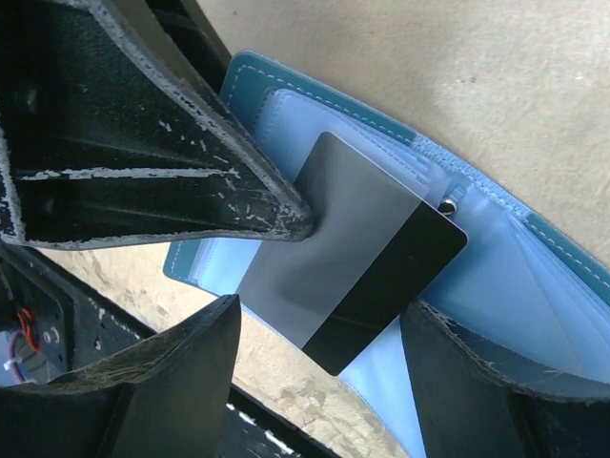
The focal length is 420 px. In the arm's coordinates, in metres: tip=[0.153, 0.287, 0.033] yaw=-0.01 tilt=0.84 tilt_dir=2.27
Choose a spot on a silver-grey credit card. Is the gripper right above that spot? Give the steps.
Silver-grey credit card: pixel (341, 259)
Where the gripper would land: (319, 308)
Gap right in the image ≈ 0.011 m
Gap up in the image ≈ 0.020 m
Image right, in the arm's axes = (cos(yaw), sin(yaw)) = (cos(-0.01), sin(-0.01)) = (1.000, -0.010)
Image up, in the arm's axes = (-sin(yaw), cos(yaw)) = (0.010, 1.000)
Move = gap right × image right + gap up × image up = 0.011 × (1.000, -0.010) + 0.020 × (0.010, 1.000) = (0.011, 0.020) m
Goal = tip + move = (0.153, 0.287) + (0.011, 0.020) = (0.164, 0.307) m
Length of the move = √(0.011² + 0.020²) = 0.023 m
Lined up (within 0.02 m)? 0.023 ≥ 0.02, so no
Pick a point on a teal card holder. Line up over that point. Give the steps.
Teal card holder: pixel (571, 287)
Where the gripper would land: (319, 308)
Gap right in the image ≈ 0.075 m
Gap up in the image ≈ 0.017 m
Image right, in the arm's axes = (cos(yaw), sin(yaw)) = (cos(-0.01), sin(-0.01)) = (1.000, -0.010)
Image up, in the arm's axes = (-sin(yaw), cos(yaw)) = (0.010, 1.000)
Move = gap right × image right + gap up × image up = 0.075 × (1.000, -0.010) + 0.017 × (0.010, 1.000) = (0.075, 0.016) m
Goal = tip + move = (0.153, 0.287) + (0.075, 0.016) = (0.228, 0.303) m
Length of the move = √(0.075² + 0.016²) = 0.077 m
Lined up before the move (within 0.02 m)? 0.077 ≥ 0.02, so no
